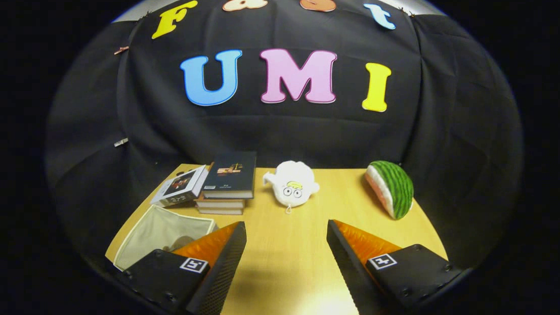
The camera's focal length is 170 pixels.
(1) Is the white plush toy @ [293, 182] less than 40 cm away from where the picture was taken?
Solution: no
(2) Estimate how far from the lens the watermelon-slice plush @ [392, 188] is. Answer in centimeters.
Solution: 44.4 cm from the camera.
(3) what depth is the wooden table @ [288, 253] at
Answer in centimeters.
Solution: About 37.1 cm from the camera.
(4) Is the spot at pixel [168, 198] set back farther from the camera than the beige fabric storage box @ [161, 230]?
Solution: yes
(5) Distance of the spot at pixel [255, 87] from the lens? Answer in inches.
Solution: The camera is 28.3 in from the spot at pixel [255, 87].
